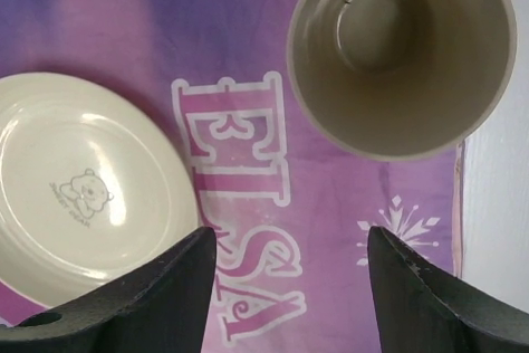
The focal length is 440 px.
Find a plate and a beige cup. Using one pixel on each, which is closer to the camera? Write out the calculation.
Plate: pixel (69, 191), depth ≈ 34.3 cm
Beige cup: pixel (402, 44), depth ≈ 28.3 cm
Comparison: 28.3 < 34.3
Answer: beige cup
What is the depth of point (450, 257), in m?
0.338
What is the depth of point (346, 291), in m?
0.357
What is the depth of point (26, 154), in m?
0.333
